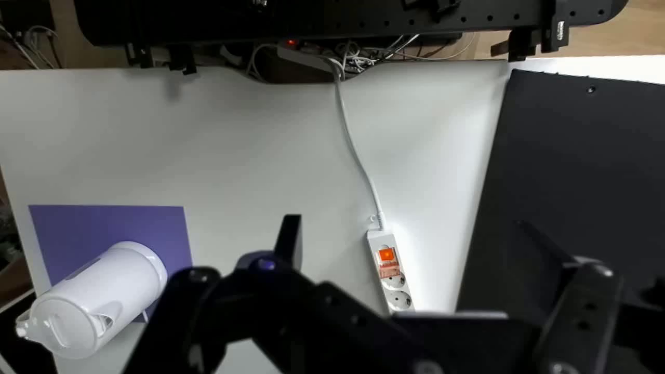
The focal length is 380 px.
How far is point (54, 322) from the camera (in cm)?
58.4
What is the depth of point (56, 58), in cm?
142.1
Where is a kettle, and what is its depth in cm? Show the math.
Pixel: (81, 312)
Edges: (70, 274), (118, 332)
Span in the image = √((118 − 70)² + (332 − 274)²) = 75 px
Actual span ≈ 12.3 cm
Depth = focal length × actual span / span in the image = 380 × 12.3 / 75 = 62.3 cm
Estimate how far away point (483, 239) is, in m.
0.628
